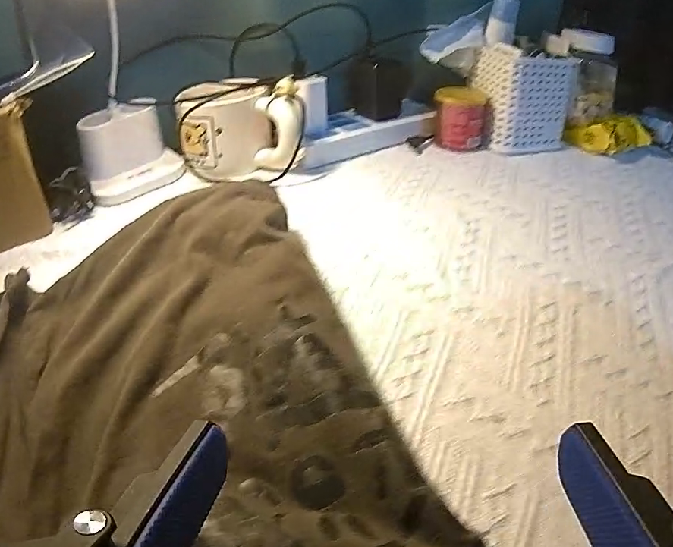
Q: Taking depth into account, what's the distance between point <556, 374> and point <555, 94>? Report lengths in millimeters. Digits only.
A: 349
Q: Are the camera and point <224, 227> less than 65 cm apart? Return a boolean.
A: True
